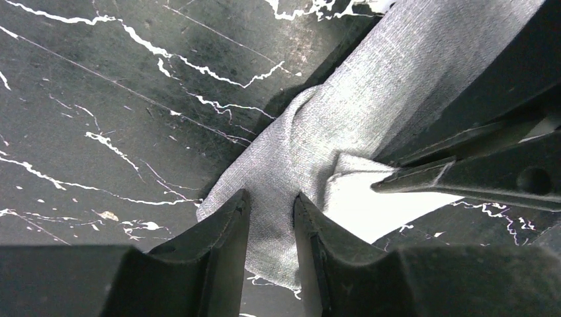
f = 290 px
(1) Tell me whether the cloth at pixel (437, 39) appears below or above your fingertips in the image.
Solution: above
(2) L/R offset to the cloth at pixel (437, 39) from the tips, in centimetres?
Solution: right 7.3
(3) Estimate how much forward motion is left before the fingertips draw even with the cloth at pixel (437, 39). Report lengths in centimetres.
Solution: 3.7
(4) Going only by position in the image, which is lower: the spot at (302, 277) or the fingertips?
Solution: the spot at (302, 277)
